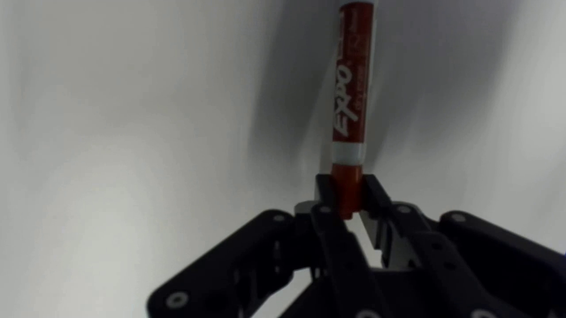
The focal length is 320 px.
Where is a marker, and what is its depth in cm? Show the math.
Location: (354, 58)
Opposite edges: (334, 107), (365, 110)
Size in the image = √((365 - 334)² + (110 - 107)²) = 31 px
Physical size ≈ 1.5 cm
Depth = focal length × physical size / size in the image = 320 × 1.5 / 31 = 15.5 cm
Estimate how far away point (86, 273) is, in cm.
17.8
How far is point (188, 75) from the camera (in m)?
0.162
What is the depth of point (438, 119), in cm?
19.6
